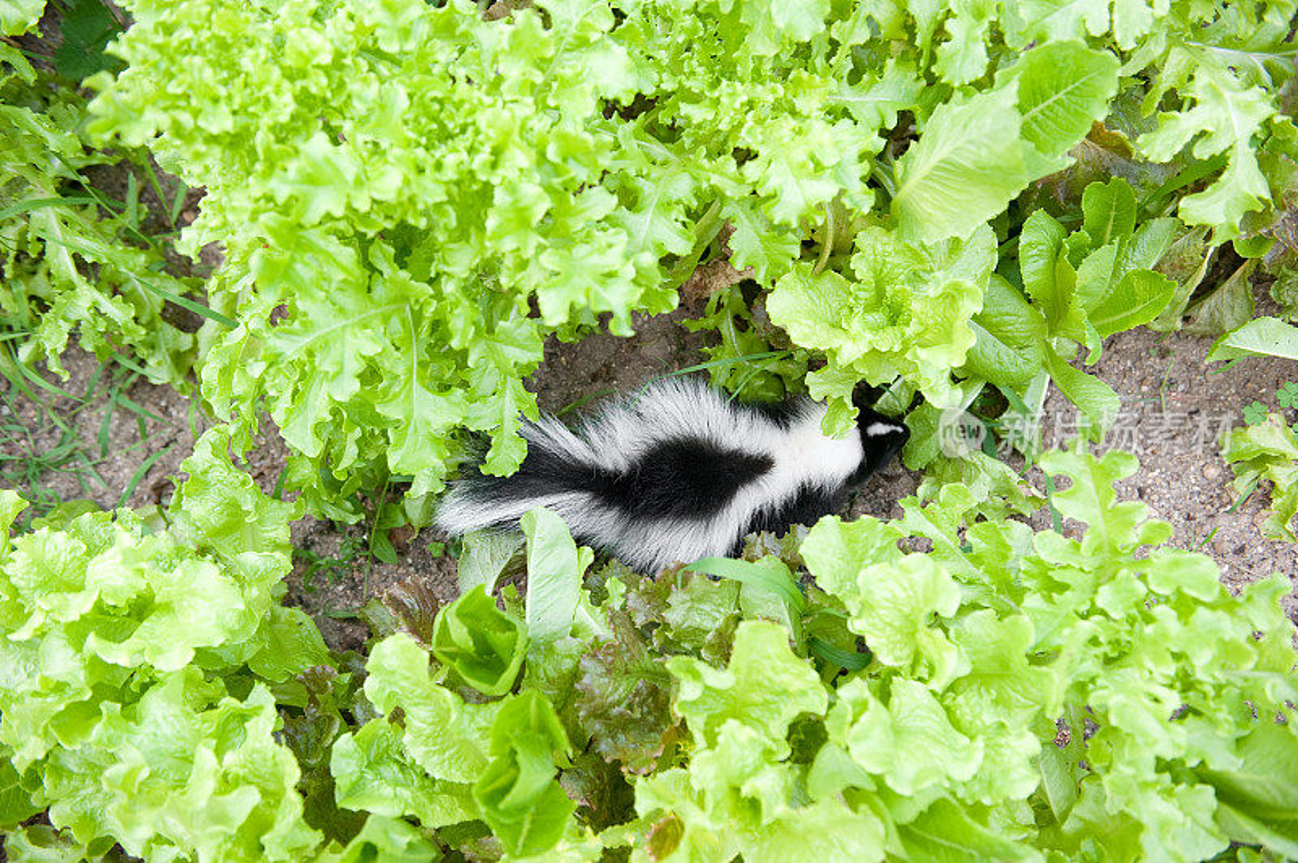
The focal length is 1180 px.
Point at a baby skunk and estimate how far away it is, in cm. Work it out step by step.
Pixel: (679, 472)
Edges: (442, 502), (902, 443)
Size in pixels = √((902 − 442)² + (502 − 443)²) = 464 px
True size ≈ 31.9 cm
Depth = focal length × true size / size in pixels = 1180 × 31.9 / 464 = 81.1 cm
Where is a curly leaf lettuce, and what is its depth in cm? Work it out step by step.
Pixel: (888, 313)
Edges: (797, 343), (990, 273)
Size in pixels = √((990 − 797)² + (343 − 273)²) = 205 px
True size ≈ 12.1 cm
Depth = focal length × true size / size in pixels = 1180 × 12.1 / 205 = 69.6 cm
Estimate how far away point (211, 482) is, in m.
0.691
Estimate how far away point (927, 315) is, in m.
0.670
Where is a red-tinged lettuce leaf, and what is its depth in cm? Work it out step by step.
Pixel: (627, 699)
Edges: (610, 613), (638, 772)
Size in pixels = √((638 − 610)² + (772 − 613)²) = 161 px
True size ≈ 8.7 cm
Depth = focal length × true size / size in pixels = 1180 × 8.7 / 161 = 63.8 cm
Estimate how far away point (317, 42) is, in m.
0.572
